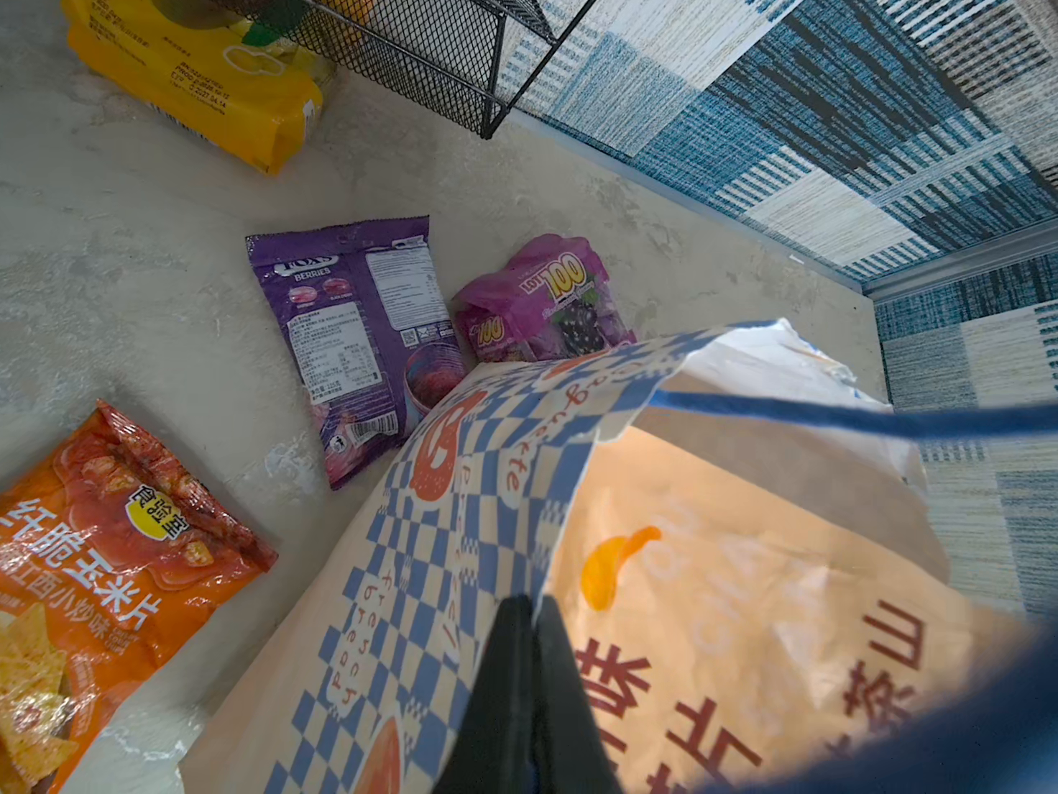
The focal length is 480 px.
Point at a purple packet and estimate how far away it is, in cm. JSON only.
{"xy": [346, 280], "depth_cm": 35.7}
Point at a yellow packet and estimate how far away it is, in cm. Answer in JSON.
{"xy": [236, 82], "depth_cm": 31.5}
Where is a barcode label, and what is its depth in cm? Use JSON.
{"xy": [379, 426], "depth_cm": 34.3}
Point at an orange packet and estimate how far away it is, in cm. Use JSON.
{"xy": [20, 630], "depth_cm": 22.8}
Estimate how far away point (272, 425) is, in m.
0.333
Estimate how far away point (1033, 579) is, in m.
0.637
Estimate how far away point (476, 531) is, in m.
0.123
